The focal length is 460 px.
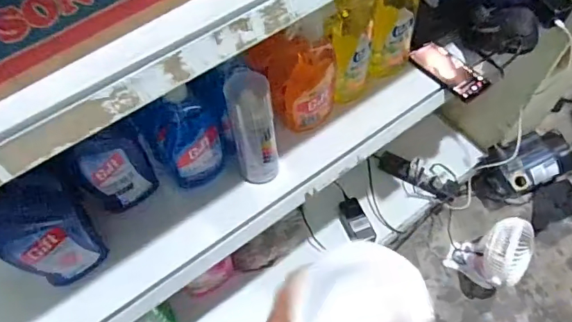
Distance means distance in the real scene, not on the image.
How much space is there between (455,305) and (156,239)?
2.854 feet

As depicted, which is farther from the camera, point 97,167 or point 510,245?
point 510,245

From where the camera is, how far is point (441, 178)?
1.255 meters

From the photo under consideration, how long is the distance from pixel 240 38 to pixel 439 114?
43.33 inches

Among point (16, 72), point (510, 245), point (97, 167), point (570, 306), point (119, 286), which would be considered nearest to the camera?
point (16, 72)

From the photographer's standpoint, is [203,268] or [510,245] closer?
[203,268]

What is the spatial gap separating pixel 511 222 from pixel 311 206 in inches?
19.63

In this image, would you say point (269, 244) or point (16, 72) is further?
point (269, 244)

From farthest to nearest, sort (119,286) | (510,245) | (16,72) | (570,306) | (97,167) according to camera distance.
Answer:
1. (570,306)
2. (510,245)
3. (119,286)
4. (97,167)
5. (16,72)

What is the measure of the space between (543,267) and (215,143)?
106.4cm

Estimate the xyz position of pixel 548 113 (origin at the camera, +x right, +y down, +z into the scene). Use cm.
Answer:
(84.3, -15.3, 148.5)

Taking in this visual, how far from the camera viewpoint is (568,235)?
54.54 inches

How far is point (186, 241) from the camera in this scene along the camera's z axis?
789 millimetres

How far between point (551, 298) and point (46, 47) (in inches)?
53.87

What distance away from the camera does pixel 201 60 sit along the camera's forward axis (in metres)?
0.407

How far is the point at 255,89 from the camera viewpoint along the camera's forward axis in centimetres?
65.0

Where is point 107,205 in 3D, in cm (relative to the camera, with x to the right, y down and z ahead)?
(-26.7, 6.7, 69.2)

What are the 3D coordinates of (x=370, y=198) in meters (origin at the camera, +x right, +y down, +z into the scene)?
(0.235, 0.103, 1.286)

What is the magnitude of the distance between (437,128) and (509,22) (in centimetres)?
55.3

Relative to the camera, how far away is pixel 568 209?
141.1 centimetres

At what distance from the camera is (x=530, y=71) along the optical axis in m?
1.203

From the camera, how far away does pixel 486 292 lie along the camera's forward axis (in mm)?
1257

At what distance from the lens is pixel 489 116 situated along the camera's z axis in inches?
51.88
